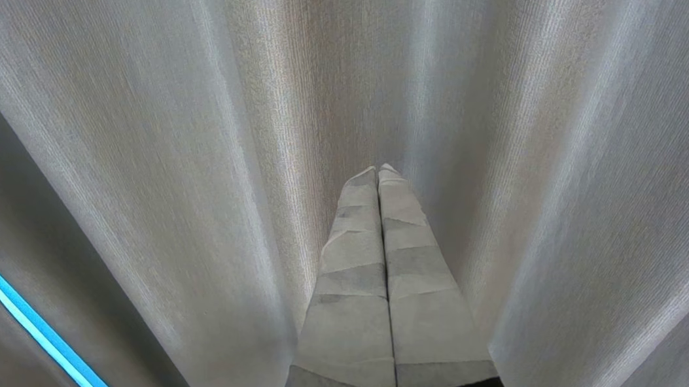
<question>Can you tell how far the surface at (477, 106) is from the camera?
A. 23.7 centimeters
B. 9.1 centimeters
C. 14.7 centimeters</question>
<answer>C. 14.7 centimeters</answer>
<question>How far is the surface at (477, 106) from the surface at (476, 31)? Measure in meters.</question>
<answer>0.025 meters.</answer>
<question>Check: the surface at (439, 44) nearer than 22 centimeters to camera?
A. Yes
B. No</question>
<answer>A. Yes</answer>
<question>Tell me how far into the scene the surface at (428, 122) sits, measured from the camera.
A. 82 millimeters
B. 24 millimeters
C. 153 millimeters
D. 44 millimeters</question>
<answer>C. 153 millimeters</answer>
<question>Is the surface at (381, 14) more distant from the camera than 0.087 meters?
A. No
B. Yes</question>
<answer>B. Yes</answer>
